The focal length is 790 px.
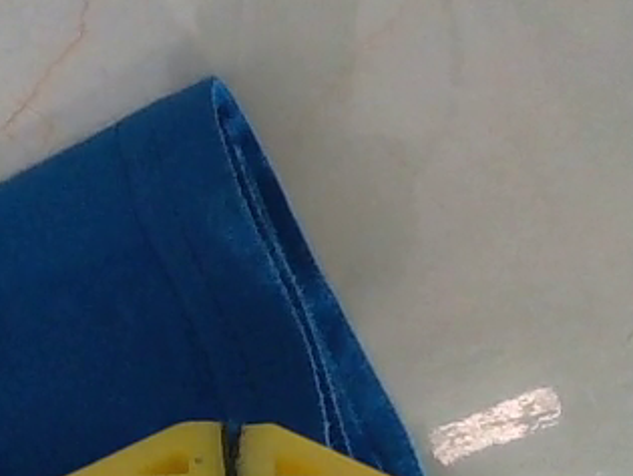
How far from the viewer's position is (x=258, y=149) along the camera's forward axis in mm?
139

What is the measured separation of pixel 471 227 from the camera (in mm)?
148

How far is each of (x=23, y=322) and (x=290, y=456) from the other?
7.6 centimetres

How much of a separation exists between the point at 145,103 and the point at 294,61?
28 millimetres

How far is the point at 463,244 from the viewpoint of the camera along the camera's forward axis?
0.486ft

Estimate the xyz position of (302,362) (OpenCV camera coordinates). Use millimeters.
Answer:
(-3, 21, 140)

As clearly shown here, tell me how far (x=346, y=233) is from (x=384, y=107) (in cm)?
2.4

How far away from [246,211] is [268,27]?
0.033 meters

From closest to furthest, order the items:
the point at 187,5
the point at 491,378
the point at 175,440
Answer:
the point at 175,440 < the point at 187,5 < the point at 491,378

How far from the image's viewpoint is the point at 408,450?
154 mm

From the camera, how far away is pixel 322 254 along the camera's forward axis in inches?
5.79

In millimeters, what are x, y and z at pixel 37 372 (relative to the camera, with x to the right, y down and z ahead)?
(-51, 25, 142)

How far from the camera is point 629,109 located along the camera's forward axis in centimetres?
14.4

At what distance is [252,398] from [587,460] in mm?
68

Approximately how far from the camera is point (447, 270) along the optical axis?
14.9 centimetres

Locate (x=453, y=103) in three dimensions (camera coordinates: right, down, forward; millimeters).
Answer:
(24, -24, 141)

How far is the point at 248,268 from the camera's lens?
0.450 feet

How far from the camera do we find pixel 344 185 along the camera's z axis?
0.473 feet

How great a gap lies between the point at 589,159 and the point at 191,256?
0.073 m

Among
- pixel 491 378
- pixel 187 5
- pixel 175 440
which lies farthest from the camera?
pixel 491 378

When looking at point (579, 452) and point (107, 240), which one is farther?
point (579, 452)

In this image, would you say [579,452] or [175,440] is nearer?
[175,440]
